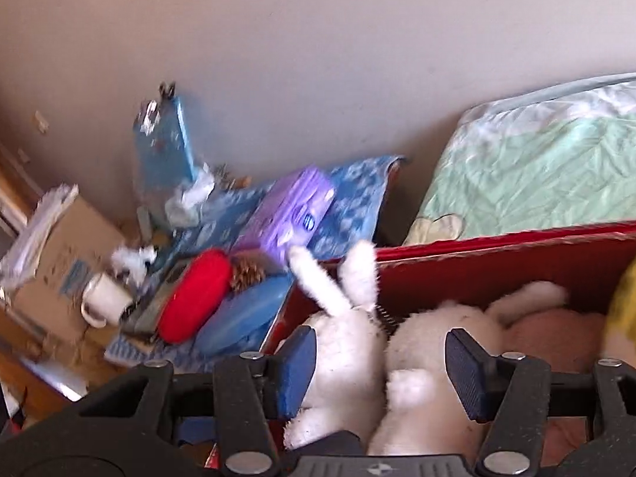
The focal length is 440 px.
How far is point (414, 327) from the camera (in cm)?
23.7
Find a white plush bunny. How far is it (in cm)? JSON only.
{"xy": [344, 397], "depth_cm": 23.4}
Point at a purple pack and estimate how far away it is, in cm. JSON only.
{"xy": [288, 216], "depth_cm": 57.1}
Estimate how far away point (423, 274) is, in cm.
26.5
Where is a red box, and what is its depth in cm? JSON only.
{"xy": [586, 258], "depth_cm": 21.3}
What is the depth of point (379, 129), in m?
0.719
